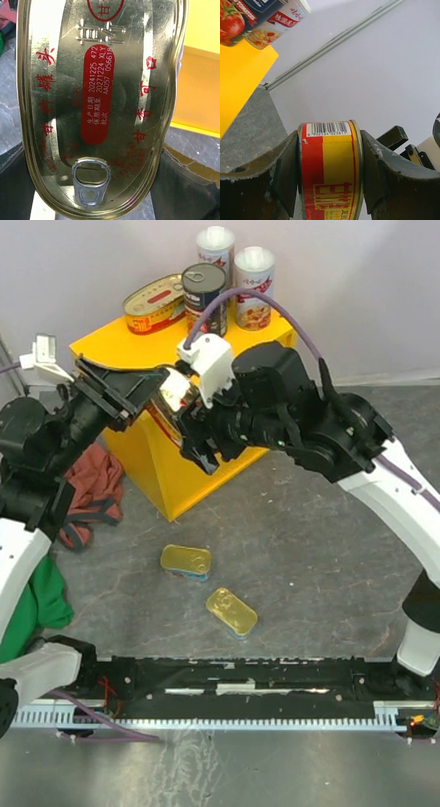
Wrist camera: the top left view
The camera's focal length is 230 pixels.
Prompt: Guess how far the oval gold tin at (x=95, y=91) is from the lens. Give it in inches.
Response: 3.9 inches

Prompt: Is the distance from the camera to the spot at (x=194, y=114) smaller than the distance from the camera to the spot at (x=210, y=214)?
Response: no

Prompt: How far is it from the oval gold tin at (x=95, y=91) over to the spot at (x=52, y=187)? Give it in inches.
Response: 2.2 inches

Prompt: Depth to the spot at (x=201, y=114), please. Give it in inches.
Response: 17.3 inches

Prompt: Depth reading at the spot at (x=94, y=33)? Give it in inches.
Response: 3.6 inches

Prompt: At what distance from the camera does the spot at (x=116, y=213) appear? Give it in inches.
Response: 4.9 inches

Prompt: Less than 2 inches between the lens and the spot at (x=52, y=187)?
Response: no

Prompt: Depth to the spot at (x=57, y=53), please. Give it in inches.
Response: 3.6 inches

